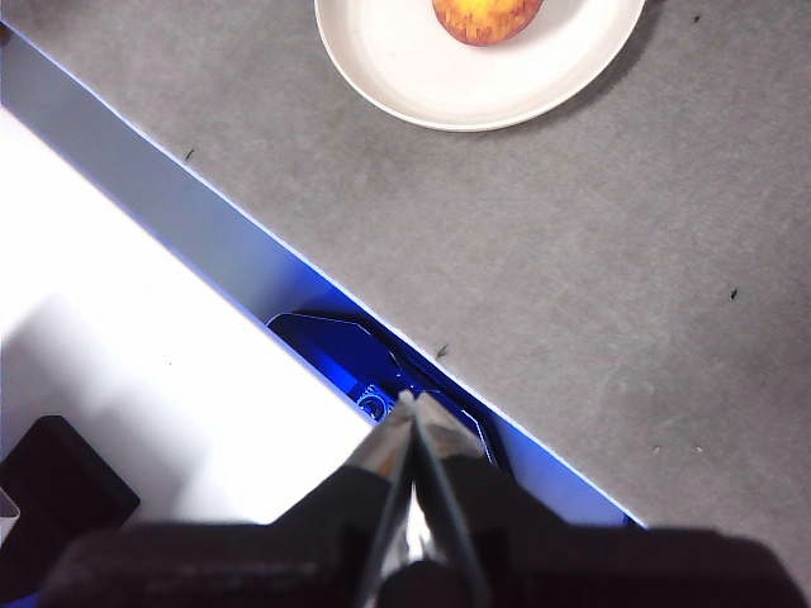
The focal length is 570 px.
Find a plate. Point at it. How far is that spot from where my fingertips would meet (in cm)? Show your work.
Where the fingertips would meet: at (415, 412), depth ~ 13.4 cm
Plate: at (418, 70), depth ~ 36.4 cm
Forward = object depth - fingertip depth = 36.4 - 13.4 = 23.0 cm
Right of the fingertips ~ 0.2 cm
Down from the fingertips ~ -17.3 cm
Distance = sqrt(forward**2 + right**2 + down**2) = sqrt(23.0**2 + 0.2**2 + (-17.3)**2) = 28.8 cm
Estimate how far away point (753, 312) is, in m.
0.31
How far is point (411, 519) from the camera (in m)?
0.12
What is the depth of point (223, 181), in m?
0.38
